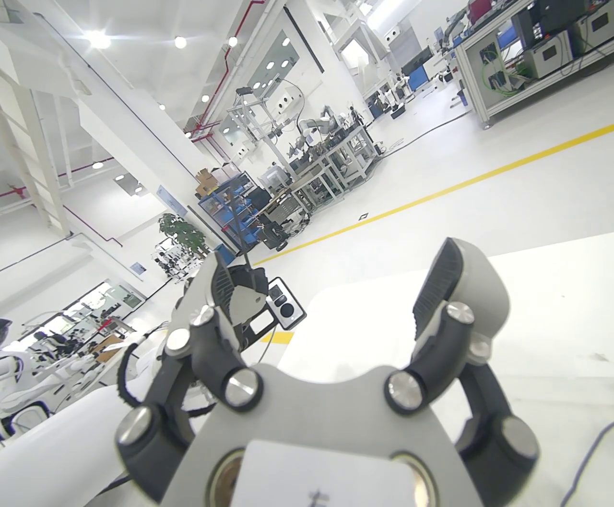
Q1. Between the counter at (551, 298) and the spot at pixel (310, 191), which is further from where the shot was taken? Format: JSON
A1. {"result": "spot at pixel (310, 191)"}

Q2. How do the spot at pixel (108, 214) and the spot at pixel (145, 32) compare, which is closer to the camera? Format: JSON
A2. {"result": "spot at pixel (145, 32)"}

Q3. Report the depth value at the spot at pixel (170, 165). Give it in m. Format: JSON
A3. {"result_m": 4.42}

Q4. camera to the spot at pixel (107, 112) distance pls
Give it in m. Format: JSON
A4. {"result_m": 3.86}

Q5. Which one is closer to the lens, the spot at pixel (176, 412) or the spot at pixel (557, 134), in this image? Format: JSON
A5. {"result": "spot at pixel (176, 412)"}

